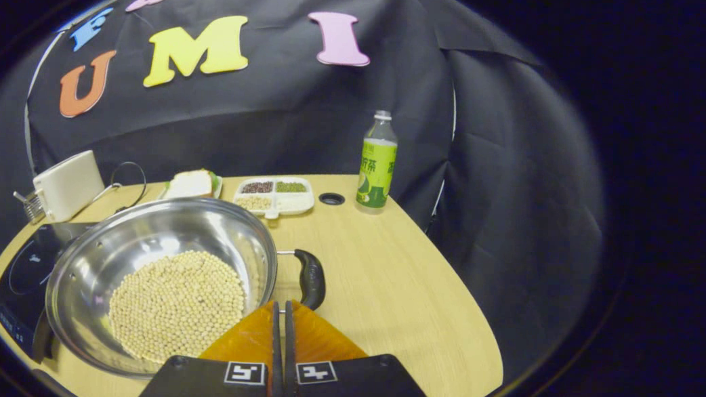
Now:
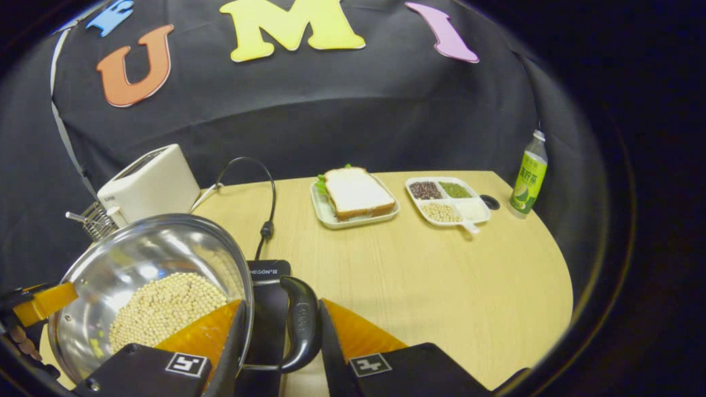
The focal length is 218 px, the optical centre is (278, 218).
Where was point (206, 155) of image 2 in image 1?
[116, 161]
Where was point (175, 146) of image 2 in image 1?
[89, 152]
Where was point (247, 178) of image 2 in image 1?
[141, 181]
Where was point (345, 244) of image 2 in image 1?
hidden
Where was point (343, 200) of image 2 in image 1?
[172, 193]
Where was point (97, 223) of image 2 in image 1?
[32, 205]
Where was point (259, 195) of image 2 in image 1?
[137, 192]
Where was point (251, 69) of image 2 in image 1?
[157, 92]
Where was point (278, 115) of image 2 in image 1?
[168, 130]
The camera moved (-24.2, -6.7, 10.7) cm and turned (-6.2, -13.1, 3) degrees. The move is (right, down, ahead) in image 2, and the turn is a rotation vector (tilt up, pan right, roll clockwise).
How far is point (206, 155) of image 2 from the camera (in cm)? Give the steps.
In image 1: (116, 161)
Lens distortion: too large to triangulate
Depth ≈ 58.5 cm
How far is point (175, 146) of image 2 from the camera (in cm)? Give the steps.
In image 1: (89, 152)
Lens distortion: too large to triangulate
Depth ≈ 43.6 cm
